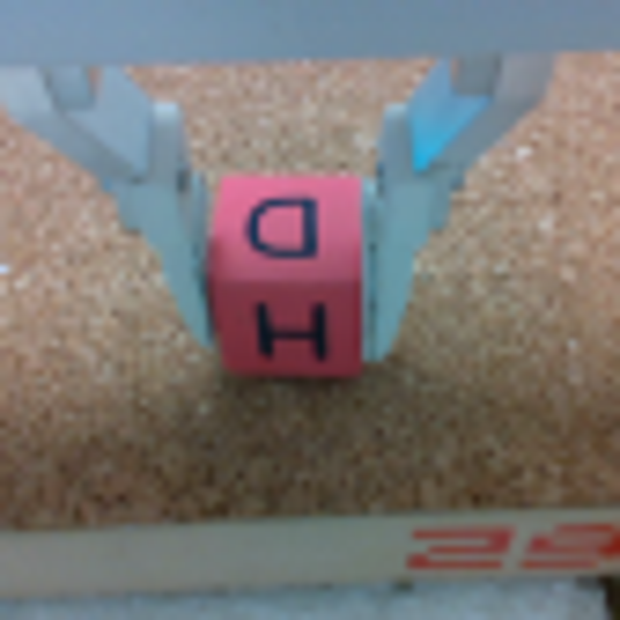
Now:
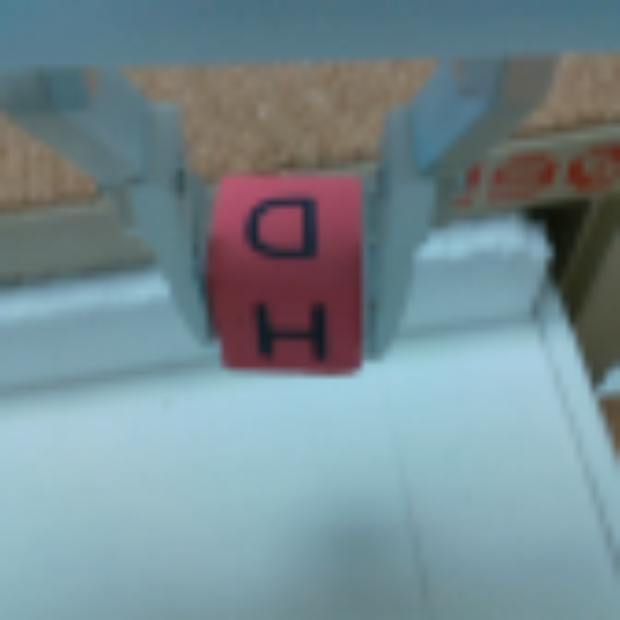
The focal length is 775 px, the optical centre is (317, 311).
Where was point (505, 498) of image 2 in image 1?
out of view
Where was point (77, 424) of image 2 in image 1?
out of view
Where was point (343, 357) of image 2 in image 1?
moved
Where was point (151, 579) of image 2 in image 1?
out of view
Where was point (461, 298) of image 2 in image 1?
out of view
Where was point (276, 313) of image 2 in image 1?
moved
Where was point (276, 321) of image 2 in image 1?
moved
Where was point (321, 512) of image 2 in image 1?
out of view
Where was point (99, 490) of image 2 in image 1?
out of view
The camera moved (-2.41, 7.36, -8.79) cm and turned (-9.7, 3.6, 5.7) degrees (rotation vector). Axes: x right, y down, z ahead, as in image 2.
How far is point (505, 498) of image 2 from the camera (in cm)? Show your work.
Same point in image 1: out of view, so can't triangulate
Estimated depth ~ 30.5 cm
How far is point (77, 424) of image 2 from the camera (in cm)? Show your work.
Same point in image 1: out of view, so can't triangulate
Estimated depth ~ 33.1 cm
